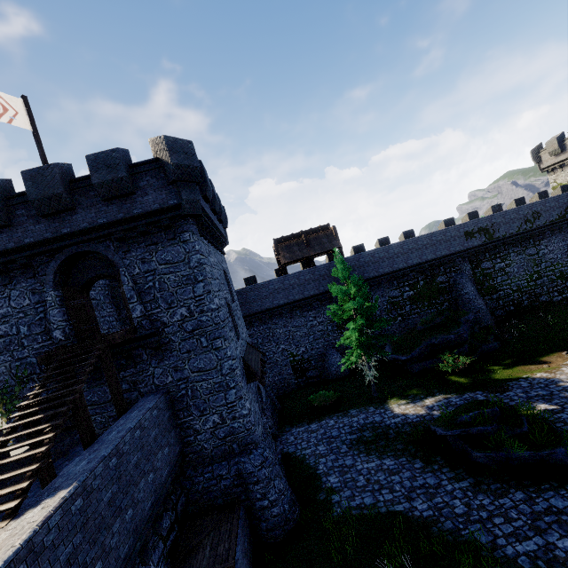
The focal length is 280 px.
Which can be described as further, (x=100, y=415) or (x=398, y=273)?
(x=398, y=273)

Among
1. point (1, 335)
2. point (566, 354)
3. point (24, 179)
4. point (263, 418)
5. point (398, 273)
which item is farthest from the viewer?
point (398, 273)

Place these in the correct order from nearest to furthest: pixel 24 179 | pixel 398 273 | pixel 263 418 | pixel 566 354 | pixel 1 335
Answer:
pixel 24 179 → pixel 1 335 → pixel 263 418 → pixel 566 354 → pixel 398 273

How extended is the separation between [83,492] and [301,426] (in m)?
14.9

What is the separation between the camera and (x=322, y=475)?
1388cm

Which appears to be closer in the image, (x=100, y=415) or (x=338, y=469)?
(x=100, y=415)

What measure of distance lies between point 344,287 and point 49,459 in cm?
1615

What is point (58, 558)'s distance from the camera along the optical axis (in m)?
5.47

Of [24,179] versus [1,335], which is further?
[1,335]

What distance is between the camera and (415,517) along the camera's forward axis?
34.1 feet

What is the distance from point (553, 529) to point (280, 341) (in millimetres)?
20317

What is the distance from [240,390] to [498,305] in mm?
28538

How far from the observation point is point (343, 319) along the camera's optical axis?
20547 millimetres

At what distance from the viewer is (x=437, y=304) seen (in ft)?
92.4

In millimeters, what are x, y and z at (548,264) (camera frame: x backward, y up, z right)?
(-29094, 1955, 27139)

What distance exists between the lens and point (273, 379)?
26.9 m

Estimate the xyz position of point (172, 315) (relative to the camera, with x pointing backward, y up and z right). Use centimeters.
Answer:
(-1250, -139, -490)

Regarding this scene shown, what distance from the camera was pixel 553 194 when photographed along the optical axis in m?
34.3

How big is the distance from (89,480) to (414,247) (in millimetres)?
28211

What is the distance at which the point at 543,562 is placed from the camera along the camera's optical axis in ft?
26.0

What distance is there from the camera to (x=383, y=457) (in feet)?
46.1

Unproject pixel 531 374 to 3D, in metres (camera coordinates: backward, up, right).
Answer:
(-17.38, -5.51, 15.12)

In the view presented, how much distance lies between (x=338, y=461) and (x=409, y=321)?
17290mm
